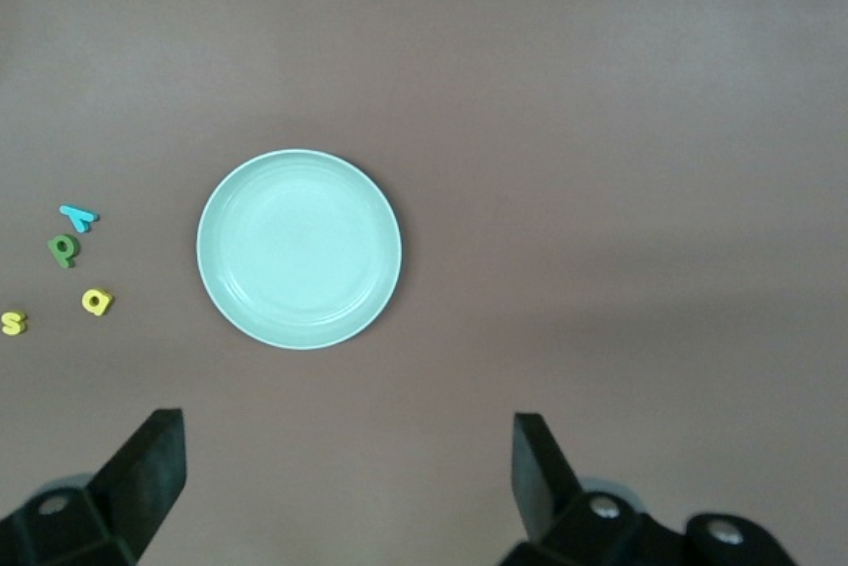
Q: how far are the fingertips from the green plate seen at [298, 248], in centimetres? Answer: 40.9
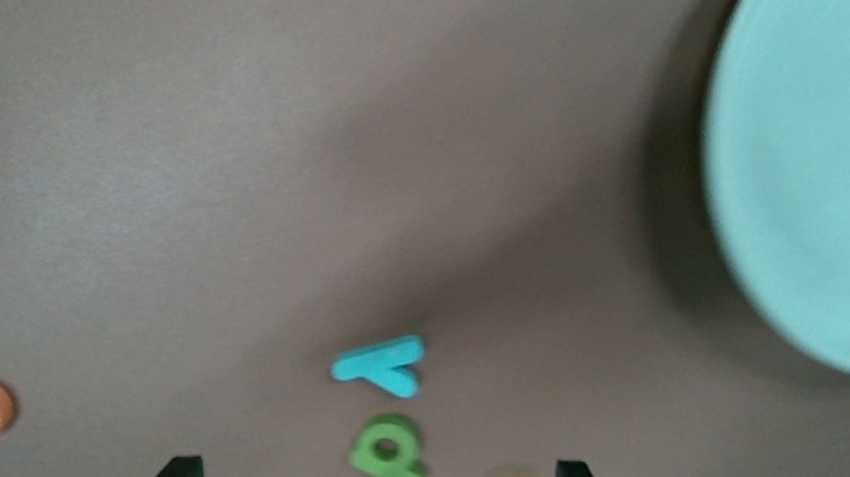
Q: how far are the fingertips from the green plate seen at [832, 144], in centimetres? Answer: 20.8
